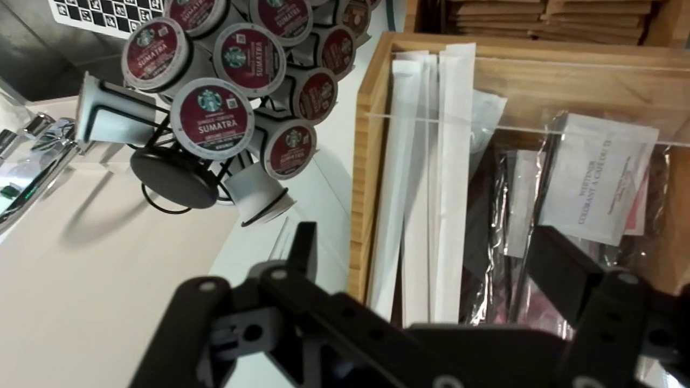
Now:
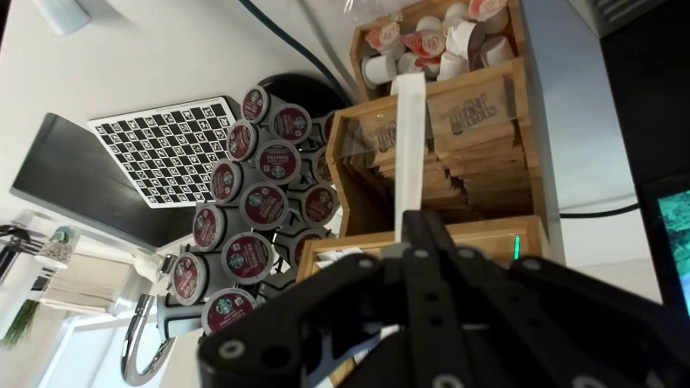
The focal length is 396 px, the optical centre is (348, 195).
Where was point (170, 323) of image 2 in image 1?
[100, 113]
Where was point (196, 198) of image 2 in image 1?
[130, 29]
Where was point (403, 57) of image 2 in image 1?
out of view
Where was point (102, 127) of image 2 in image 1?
out of view
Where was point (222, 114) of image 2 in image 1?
out of view
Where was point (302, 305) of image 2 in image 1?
on the gripper
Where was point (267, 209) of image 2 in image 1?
[286, 18]
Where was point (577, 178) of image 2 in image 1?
hidden
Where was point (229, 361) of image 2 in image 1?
on the gripper
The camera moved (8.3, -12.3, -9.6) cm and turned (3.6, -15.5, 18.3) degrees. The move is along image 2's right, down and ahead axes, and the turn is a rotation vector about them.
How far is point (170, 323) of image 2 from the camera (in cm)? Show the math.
Same point in image 1: (100, 113)
Lens distortion: small
With the camera's turn undone = (100, 113) rotated by (-3.6, 15.5, -18.3) degrees = (222, 202)
Parallax in y = 202 - 323 = -121 px
Pixels from centre = 202 - 195 = 7 px
Depth = (focal length · move down - pixels from centre · move ahead) / parallax = (396 · (-12.3) - 7 · (-9.6)) / (-121) = (-4870.8 - (-67.2)) / (-121) = -4803.6 / (-121) = 39.7 cm
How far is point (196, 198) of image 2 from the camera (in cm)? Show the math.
Same point in image 1: (130, 29)
Lens distortion: small
With the camera's turn undone = (130, 29) rotated by (-3.6, 15.5, -18.3) degrees = (224, 125)
Parallax in y = 125 - 198 = -73 px
Pixels from centre = 125 - 195 = -70 px
Depth = (focal length · move down - pixels from centre · move ahead) / parallax = (396 · (-12.3) - (-70) · (-9.6)) / (-73) = (-4870.8 - 672) / (-73) = -5542.8 / (-73) = 75.9 cm
